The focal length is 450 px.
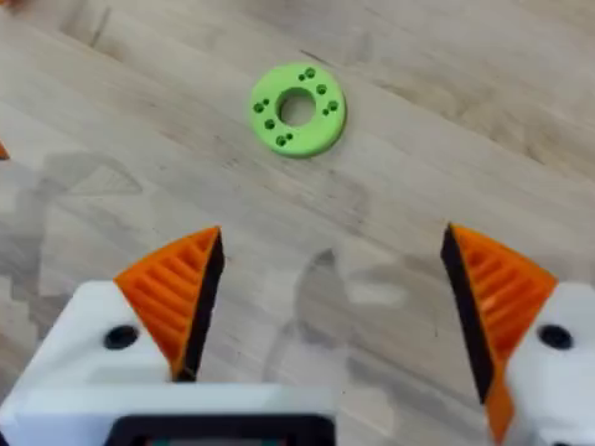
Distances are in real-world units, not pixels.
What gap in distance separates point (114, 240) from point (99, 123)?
0.120 metres

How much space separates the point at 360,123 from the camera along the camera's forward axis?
1.403ft

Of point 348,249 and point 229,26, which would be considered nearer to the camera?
point 348,249

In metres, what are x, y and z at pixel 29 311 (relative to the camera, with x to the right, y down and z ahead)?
(-0.260, 0.086, 0.461)

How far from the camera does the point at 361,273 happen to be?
16.38 inches

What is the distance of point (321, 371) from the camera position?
16.32 inches

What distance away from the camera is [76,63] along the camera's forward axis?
475 mm

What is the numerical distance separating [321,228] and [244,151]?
10.6 cm

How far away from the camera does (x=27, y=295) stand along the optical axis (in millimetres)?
462

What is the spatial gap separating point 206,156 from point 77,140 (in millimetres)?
134

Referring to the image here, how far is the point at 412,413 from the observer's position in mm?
400

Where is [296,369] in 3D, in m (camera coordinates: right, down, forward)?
(0.000, 0.134, 0.418)

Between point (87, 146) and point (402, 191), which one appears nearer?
point (402, 191)

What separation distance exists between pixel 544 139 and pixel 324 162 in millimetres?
204

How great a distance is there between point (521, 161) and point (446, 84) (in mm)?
100

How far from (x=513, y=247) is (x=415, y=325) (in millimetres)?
113

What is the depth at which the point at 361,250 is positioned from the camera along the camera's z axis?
1.371 feet

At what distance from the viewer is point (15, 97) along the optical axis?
0.481m

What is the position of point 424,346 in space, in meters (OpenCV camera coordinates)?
(0.114, 0.111, 0.403)

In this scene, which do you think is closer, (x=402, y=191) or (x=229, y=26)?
(x=402, y=191)

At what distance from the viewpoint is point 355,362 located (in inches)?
16.17
